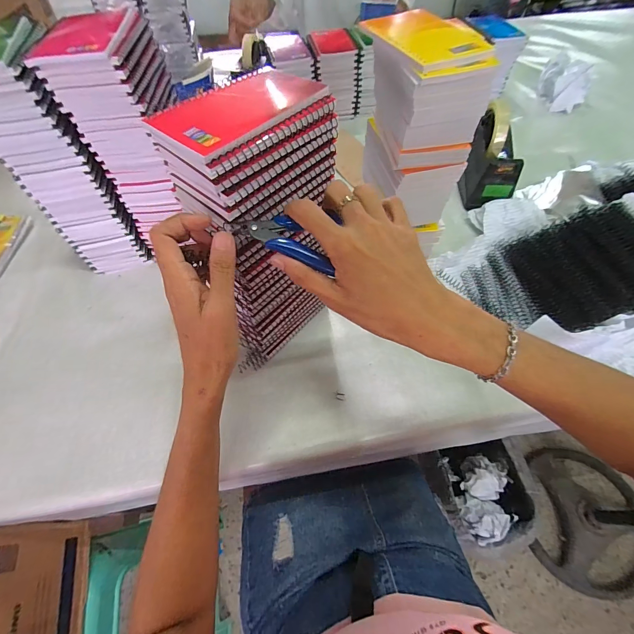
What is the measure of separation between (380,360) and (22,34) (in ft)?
1.826

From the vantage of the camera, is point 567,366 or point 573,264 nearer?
point 567,366

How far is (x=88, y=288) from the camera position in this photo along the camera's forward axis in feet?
1.710

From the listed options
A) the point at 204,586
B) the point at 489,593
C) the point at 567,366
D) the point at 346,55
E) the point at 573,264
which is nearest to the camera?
the point at 567,366

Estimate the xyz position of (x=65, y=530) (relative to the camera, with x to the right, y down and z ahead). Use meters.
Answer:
(-0.391, 0.332, 0.495)

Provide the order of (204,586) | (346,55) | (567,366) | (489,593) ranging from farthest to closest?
(489,593)
(346,55)
(204,586)
(567,366)

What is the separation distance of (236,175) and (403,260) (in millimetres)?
139

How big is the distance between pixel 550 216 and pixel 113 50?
63.7 cm

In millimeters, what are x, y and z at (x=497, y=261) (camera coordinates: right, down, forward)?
(284, -87, 502)

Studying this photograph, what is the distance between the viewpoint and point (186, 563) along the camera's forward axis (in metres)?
0.262

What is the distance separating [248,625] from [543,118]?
107.7cm

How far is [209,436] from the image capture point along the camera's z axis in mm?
268

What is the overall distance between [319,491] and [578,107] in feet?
3.212

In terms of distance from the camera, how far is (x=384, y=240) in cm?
23.0

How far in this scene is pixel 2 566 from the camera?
1.276 feet

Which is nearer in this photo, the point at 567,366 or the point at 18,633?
the point at 567,366

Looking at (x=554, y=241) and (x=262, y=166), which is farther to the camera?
(x=554, y=241)

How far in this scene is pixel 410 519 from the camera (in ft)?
1.578

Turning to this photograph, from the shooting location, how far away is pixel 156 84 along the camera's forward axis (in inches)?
15.89

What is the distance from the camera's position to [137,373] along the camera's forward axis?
437 millimetres

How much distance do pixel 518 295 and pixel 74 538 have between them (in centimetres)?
78.5

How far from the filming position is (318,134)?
0.267 meters

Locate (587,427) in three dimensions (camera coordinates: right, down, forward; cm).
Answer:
(19.7, 8.1, 23.2)
